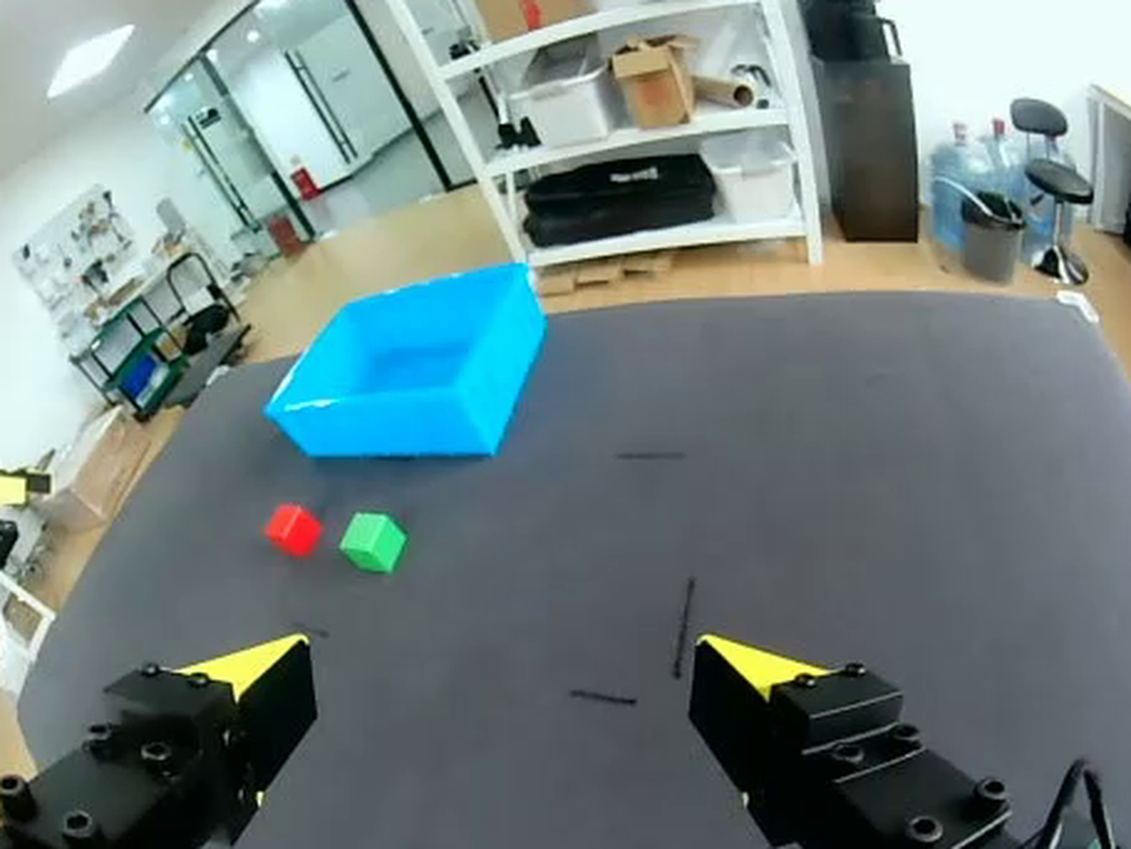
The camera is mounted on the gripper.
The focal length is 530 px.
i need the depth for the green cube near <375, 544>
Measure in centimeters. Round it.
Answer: Close to 35 centimetres.
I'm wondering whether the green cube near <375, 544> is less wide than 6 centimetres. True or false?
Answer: True.
